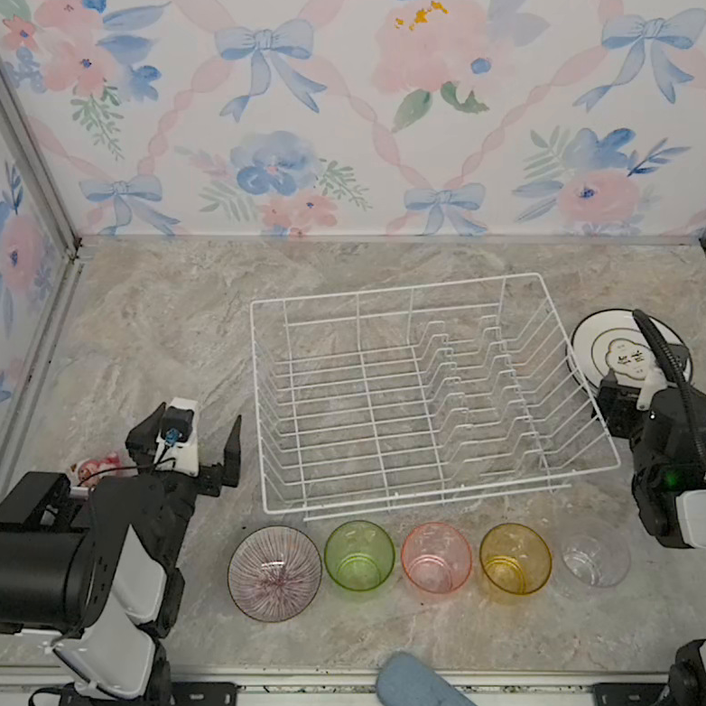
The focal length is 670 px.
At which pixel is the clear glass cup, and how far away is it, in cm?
(589, 561), 86.6 cm
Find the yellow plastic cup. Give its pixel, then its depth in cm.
(515, 559), 85.8 cm
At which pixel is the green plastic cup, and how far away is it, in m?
(360, 554), 0.863 m
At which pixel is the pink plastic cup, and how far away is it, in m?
(437, 558), 0.863 m
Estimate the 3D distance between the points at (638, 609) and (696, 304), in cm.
53.9
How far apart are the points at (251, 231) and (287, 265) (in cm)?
11.1
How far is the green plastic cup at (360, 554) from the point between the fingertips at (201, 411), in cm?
27.7
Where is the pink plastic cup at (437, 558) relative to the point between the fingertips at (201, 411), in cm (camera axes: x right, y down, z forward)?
30.7, 18.5, -2.3
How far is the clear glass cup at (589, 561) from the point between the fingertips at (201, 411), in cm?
53.7
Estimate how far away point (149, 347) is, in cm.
108.4
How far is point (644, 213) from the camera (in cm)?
122.9
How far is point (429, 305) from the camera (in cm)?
114.3
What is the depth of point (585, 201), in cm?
120.7
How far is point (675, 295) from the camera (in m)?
1.16
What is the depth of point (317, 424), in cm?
99.4
